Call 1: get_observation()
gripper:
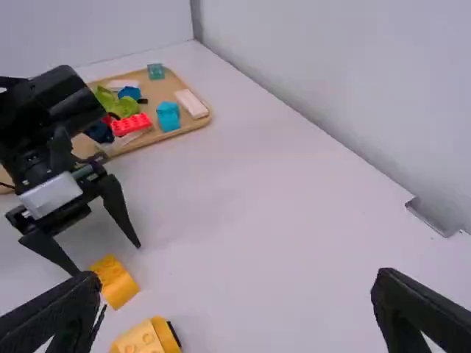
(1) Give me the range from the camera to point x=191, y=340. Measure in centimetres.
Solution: 28.3
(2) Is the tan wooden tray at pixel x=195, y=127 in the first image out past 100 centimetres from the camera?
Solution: No.
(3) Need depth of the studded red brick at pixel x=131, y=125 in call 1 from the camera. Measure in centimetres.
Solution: 48.7
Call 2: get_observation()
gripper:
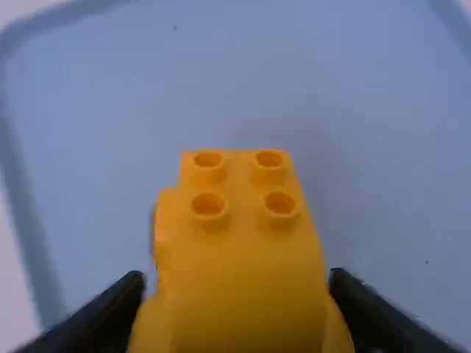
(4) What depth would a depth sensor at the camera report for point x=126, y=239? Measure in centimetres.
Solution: 15.5
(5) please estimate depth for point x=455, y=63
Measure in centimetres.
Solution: 17.5
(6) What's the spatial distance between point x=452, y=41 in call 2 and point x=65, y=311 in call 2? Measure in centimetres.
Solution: 27.1
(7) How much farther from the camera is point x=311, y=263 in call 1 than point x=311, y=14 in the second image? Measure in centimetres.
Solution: 15.7
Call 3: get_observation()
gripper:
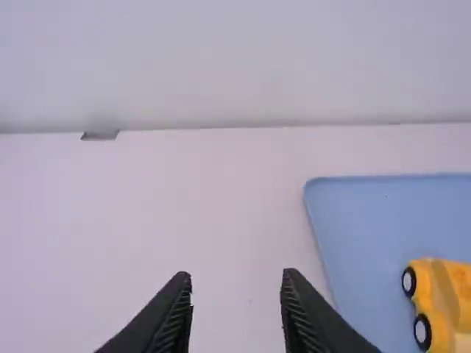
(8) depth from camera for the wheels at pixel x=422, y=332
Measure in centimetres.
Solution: 25.1
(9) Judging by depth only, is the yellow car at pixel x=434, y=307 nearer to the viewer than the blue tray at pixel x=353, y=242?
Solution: Yes.
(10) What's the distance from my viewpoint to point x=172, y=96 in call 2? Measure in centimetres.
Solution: 17.2
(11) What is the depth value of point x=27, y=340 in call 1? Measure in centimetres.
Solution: 6.4
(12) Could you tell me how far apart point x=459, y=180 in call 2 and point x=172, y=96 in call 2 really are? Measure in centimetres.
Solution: 17.1
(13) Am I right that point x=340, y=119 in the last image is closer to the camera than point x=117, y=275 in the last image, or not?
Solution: No.
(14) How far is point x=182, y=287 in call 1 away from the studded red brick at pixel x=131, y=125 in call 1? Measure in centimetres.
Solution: 29.3
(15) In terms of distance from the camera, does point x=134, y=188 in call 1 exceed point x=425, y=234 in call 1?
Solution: Yes.
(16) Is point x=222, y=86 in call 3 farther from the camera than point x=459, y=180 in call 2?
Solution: Yes.
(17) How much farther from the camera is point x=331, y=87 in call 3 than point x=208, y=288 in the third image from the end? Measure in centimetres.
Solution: 21.1
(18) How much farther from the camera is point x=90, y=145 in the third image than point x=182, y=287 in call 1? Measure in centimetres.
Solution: 19.8
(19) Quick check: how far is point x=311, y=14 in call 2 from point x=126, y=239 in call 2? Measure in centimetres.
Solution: 17.7
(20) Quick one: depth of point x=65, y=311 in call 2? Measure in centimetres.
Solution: 14.7
